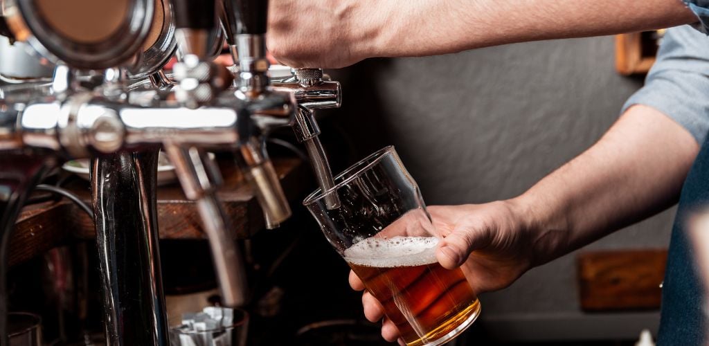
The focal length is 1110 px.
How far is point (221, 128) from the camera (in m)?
0.78
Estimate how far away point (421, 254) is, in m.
1.11
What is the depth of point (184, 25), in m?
0.80
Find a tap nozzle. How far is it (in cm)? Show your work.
Location: (264, 182)
Edges: (246, 142), (281, 222)
Size in pixels = √((281 - 246)² + (222 - 142)²) = 87 px
Physical size ≈ 6.2 cm
Distance from the camera = focal length × physical size / size in pixels = 1110 × 6.2 / 87 = 79.1 cm
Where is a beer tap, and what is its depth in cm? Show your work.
Location: (307, 122)
Edges: (305, 68), (329, 208)
Size in pixels = √((329 - 305)² + (208 - 68)²) = 142 px
Physical size ≈ 12.5 cm
Distance from the camera = focal length × physical size / size in pixels = 1110 × 12.5 / 142 = 97.7 cm
